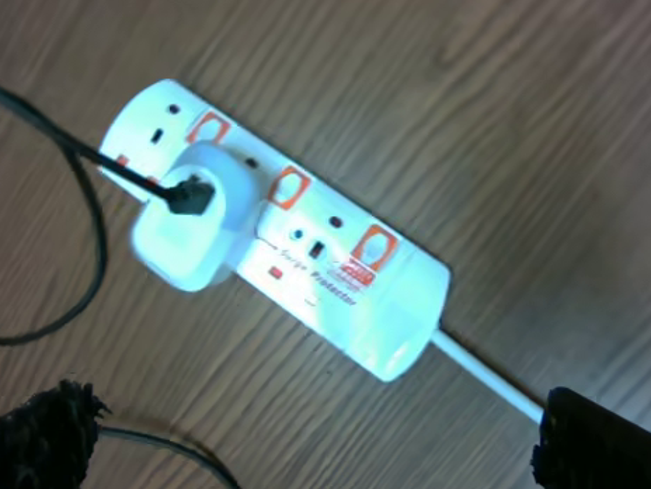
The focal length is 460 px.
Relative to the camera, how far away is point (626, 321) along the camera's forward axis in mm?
227

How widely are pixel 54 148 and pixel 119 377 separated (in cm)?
15.1

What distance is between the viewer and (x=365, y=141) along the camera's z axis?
248 millimetres

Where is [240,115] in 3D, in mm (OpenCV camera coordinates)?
(-49, -74, 262)

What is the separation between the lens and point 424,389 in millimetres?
248

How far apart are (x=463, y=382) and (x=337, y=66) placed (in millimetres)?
184

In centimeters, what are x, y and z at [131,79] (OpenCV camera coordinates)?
(-11.8, -10.0, 27.4)

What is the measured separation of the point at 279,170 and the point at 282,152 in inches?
0.99

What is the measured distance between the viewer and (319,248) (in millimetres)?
228

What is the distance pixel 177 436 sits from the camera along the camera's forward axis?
10.93 inches

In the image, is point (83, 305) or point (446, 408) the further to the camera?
point (83, 305)

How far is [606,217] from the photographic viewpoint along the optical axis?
0.23 metres

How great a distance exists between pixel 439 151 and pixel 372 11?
84mm

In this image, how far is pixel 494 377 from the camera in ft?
0.75

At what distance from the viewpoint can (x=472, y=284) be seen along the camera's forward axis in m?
0.24

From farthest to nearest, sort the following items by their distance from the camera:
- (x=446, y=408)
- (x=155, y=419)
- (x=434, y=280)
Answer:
(x=155, y=419) → (x=446, y=408) → (x=434, y=280)

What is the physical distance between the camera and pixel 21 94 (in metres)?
0.29

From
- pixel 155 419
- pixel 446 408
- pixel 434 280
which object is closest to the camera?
pixel 434 280

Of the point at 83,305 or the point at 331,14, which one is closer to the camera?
the point at 331,14

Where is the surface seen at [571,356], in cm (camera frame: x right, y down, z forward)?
(12.6, 5.7, 23.2)

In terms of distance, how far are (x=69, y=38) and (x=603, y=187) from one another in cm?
32.1

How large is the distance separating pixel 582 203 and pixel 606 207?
0.01 metres

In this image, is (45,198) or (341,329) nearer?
(341,329)
